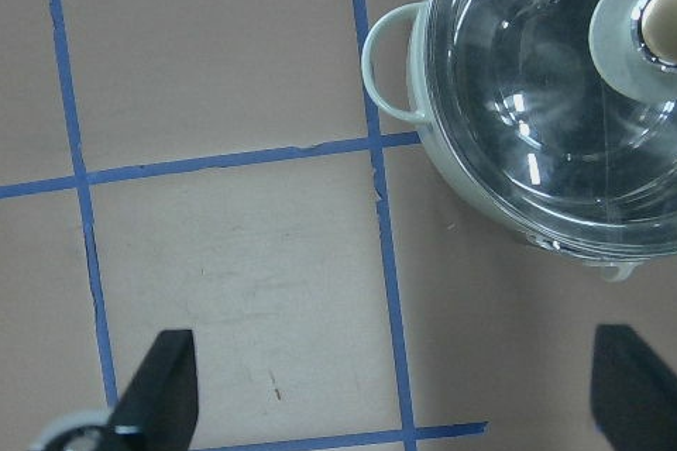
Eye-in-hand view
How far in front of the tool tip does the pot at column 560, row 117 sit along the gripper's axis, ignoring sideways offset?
Approximately 32.1 centimetres
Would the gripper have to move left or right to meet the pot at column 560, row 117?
Right
